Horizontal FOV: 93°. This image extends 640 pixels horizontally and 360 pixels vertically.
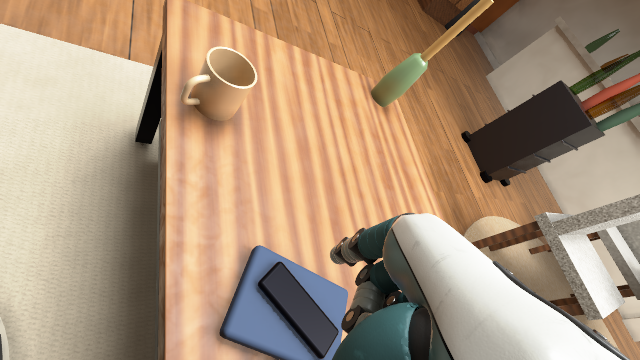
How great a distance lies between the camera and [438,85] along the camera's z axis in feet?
9.037

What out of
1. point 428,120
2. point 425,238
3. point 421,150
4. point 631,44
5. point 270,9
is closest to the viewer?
point 425,238

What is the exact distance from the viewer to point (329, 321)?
0.446 m

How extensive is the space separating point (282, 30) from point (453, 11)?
9.943 feet

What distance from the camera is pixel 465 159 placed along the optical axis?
2.341 meters

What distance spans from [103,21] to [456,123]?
244.3cm

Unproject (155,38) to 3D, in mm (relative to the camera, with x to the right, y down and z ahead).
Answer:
(-616, -530, 1142)

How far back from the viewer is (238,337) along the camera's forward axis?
37.9 cm

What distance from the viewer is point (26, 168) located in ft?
2.382

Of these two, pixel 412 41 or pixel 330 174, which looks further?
pixel 412 41

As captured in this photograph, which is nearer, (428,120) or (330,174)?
(330,174)

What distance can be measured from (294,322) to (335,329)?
0.070 meters

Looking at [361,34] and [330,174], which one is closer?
[330,174]

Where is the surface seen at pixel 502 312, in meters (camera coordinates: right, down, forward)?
(0.043, 0.031, 0.072)

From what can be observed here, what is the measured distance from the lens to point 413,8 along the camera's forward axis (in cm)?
345.0

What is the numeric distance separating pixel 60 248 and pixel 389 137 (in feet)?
2.809

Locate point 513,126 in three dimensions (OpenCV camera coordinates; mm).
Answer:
(1423, -393, 2242)

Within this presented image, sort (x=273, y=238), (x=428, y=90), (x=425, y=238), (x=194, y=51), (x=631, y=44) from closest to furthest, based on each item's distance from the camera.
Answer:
(x=425, y=238) < (x=273, y=238) < (x=194, y=51) < (x=428, y=90) < (x=631, y=44)

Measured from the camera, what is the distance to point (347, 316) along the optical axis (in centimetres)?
15.9

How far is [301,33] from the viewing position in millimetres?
1774

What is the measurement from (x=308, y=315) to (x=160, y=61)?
0.618 metres

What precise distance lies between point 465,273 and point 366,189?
615 millimetres

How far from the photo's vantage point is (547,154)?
2204mm
